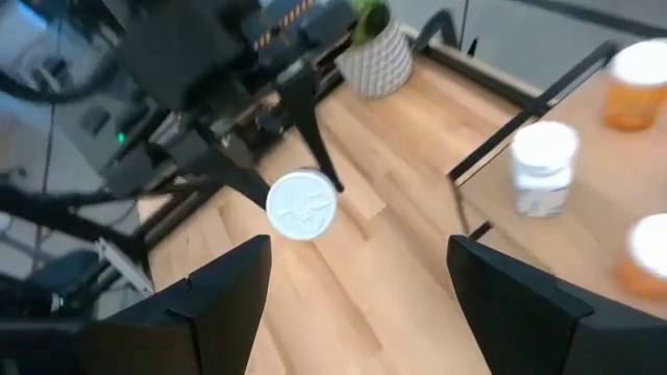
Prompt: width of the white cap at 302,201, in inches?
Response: Looks like 1.5 in.

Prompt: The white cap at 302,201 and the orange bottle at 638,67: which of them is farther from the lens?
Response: The orange bottle lies farther out.

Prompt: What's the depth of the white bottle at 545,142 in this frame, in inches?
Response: The camera is 9.9 in from the white bottle at 545,142.

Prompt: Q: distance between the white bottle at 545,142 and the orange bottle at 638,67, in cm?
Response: Straight line: 10.4 cm.

